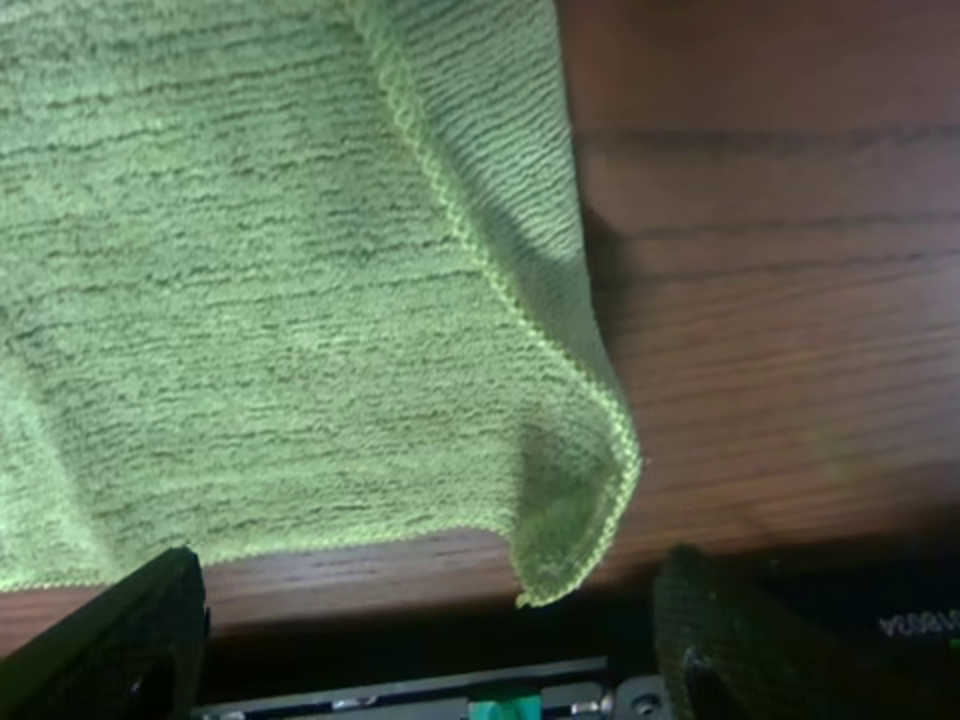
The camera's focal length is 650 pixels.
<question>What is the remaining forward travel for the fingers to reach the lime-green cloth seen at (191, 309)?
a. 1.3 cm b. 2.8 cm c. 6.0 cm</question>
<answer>c</answer>
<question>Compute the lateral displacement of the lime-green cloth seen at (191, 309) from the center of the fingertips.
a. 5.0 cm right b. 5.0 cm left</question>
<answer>b</answer>
